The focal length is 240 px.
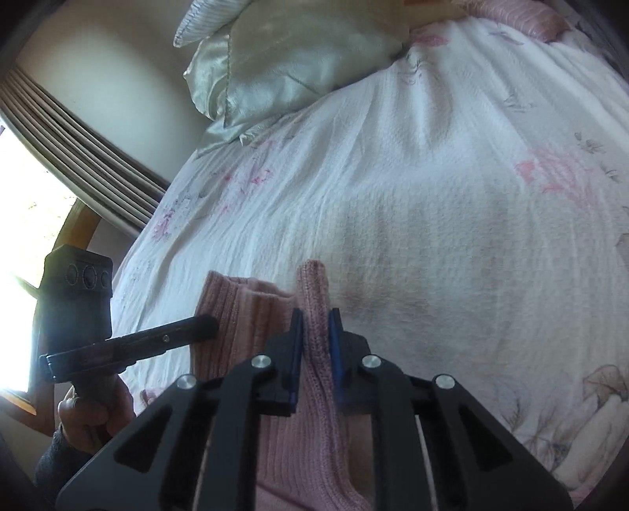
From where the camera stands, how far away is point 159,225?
543mm

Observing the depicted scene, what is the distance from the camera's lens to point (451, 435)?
0.05 m

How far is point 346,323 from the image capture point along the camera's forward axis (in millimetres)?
155

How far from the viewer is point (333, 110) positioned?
0.32m

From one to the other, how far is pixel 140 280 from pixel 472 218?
1.927 feet

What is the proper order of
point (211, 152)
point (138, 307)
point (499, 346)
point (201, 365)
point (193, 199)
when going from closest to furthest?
point (499, 346)
point (201, 365)
point (138, 307)
point (193, 199)
point (211, 152)

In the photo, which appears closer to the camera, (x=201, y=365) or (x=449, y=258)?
(x=449, y=258)

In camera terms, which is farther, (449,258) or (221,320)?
(221,320)

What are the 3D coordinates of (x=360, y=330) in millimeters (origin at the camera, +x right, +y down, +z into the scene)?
(29, 47, 148)

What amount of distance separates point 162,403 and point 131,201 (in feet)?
4.40

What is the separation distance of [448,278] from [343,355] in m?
0.08

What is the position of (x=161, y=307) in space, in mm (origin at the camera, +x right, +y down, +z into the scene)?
(-262, 86, 344)

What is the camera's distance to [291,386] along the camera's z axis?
78mm

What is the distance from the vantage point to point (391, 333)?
136 mm

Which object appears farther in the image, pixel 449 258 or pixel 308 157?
pixel 308 157

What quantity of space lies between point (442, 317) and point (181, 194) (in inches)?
25.78

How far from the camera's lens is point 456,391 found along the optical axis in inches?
2.68

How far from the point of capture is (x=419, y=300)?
0.13 m

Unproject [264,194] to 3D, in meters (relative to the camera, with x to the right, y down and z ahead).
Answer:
(-0.065, -0.080, 0.298)

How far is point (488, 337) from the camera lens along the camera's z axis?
10.2 cm

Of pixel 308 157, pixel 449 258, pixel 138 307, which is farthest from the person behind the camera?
pixel 138 307

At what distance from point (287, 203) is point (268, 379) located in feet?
0.64

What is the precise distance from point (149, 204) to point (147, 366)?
109.1cm

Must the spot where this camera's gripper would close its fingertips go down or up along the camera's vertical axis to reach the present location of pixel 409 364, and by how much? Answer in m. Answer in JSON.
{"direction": "down", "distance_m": 0.025}

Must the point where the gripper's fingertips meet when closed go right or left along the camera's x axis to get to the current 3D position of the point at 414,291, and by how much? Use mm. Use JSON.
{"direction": "right", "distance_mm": 59}

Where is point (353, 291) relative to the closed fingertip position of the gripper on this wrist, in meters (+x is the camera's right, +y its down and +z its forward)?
(0.024, -0.013, 0.032)

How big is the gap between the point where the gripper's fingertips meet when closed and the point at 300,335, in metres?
0.02
